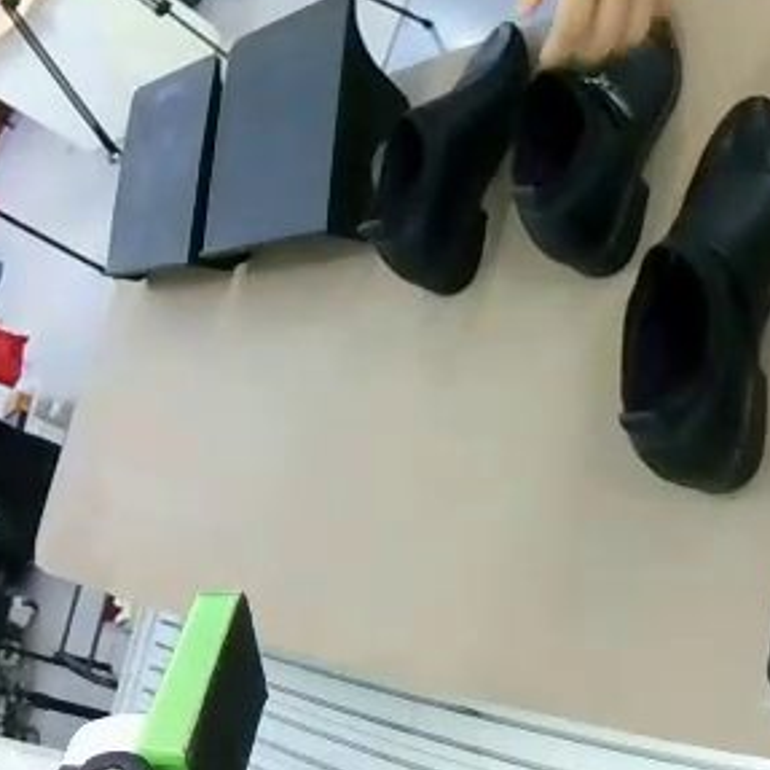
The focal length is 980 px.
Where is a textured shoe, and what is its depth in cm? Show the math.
Pixel: (591, 124)
Endpoints: (520, 121), (645, 154)
Span in the image = sqrt((645 - 520)**2 + (154 - 121)**2) = 129 px
Real span ~ 9.4 cm
Distance from the camera = focal length * real span / span in the image = 980 * 9.4 / 129 = 71.4 cm
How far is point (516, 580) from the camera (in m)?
0.65
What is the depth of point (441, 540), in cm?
71.1
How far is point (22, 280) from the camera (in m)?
4.14
